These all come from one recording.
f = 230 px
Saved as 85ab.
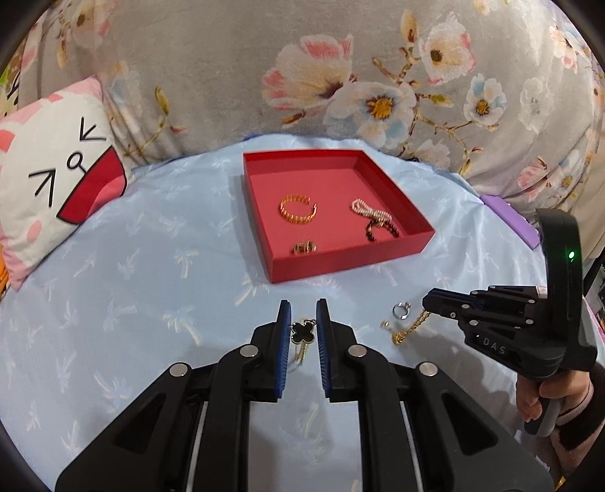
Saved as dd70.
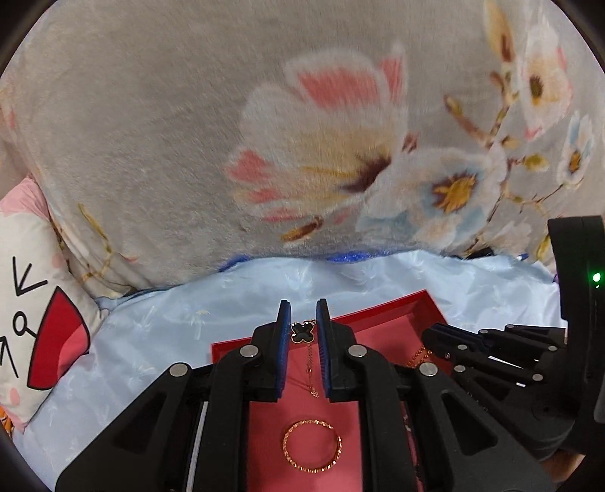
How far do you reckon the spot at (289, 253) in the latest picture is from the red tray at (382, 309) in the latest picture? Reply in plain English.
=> About 14 cm, straight-line.
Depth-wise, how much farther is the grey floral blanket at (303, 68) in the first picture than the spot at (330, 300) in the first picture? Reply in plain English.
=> 10 cm farther.
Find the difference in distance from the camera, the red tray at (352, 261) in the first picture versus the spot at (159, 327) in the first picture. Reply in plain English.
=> The red tray at (352, 261) in the first picture is 8 cm farther back.
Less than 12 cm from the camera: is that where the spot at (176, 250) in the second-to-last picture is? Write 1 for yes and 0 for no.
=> 0
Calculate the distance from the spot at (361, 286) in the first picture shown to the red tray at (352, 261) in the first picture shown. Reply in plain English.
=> Approximately 3 cm.
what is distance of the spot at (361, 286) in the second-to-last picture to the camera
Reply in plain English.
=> The spot at (361, 286) in the second-to-last picture sits about 27 cm away.
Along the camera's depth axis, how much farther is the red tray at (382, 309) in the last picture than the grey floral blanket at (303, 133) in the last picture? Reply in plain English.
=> 5 cm farther.
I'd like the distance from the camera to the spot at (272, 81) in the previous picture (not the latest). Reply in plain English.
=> Roughly 37 cm.
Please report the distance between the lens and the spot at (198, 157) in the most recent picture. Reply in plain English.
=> The depth is 19 cm.
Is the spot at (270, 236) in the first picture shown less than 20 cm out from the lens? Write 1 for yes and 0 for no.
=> 0
